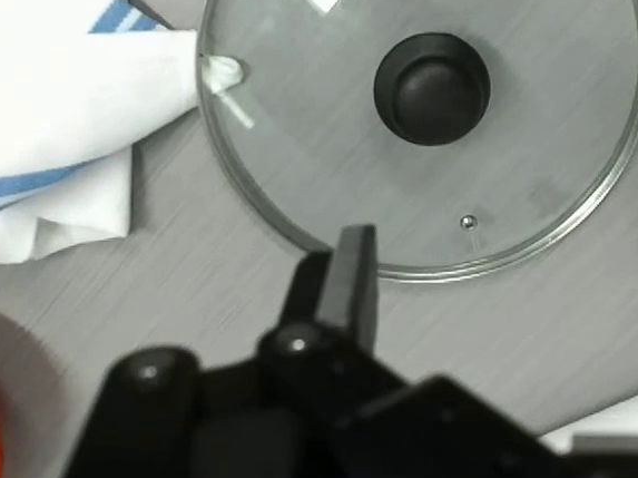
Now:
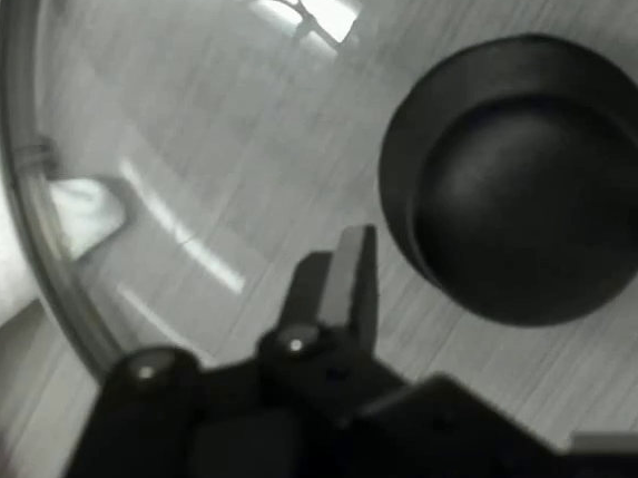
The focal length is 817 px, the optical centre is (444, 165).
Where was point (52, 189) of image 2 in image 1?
[212, 60]
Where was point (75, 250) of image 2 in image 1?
[215, 89]
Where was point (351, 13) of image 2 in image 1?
[365, 11]
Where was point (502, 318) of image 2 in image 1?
[417, 141]
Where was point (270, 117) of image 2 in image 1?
[319, 45]
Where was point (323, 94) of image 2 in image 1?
[346, 39]
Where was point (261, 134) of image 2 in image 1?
[313, 52]
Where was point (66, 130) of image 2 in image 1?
[220, 33]
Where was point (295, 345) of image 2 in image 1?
on the gripper
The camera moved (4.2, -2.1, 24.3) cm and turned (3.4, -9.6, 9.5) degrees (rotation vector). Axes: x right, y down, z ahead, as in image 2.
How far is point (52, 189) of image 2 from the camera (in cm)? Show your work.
In image 1: (212, 60)
Lens distortion: small
Corrected for the turn = (212, 60) rotated by (-3.4, 9.6, -9.5) degrees = (345, 139)
Disparity in x = 345 - 52 = 293 px
Pixels from centre = 345 - 444 = -99 px
Depth = (focal length * move right - pixels from centre * move ahead) / disparity = (817 * 4.2 - (-99) * 24.3) / 293 = (3431.4 - (-2405.7)) / 293 = 5837.1 / 293 = 19.9 cm
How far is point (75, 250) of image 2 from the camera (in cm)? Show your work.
In image 1: (215, 89)
Lens distortion: small
Corrected for the turn = (215, 89) rotated by (-3.4, 9.6, -9.5) degrees = (352, 166)
Disparity in x = 352 - 75 = 277 px
Pixels from centre = 352 - 444 = -92 px
Depth = (focal length * move right - pixels from centre * move ahead) / disparity = (817 * 4.2 - (-92) * 24.3) / 277 = (3431.4 - (-2235.6)) / 277 = 5667 / 277 = 20.5 cm
